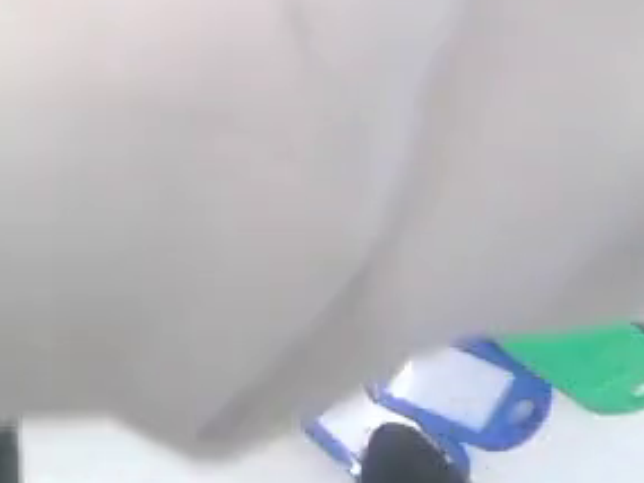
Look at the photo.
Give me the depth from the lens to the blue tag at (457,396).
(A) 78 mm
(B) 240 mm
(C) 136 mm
(B)
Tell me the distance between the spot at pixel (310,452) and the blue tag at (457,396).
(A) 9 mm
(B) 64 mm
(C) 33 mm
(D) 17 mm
(C)
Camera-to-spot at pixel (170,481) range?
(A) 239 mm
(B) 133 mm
(A)
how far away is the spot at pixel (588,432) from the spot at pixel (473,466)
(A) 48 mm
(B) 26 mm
(B)
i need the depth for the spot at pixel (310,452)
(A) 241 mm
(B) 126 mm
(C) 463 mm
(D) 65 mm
(A)
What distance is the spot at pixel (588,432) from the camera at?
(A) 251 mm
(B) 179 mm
(A)
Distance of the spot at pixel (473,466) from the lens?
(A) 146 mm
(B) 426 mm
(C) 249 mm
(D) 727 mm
(C)
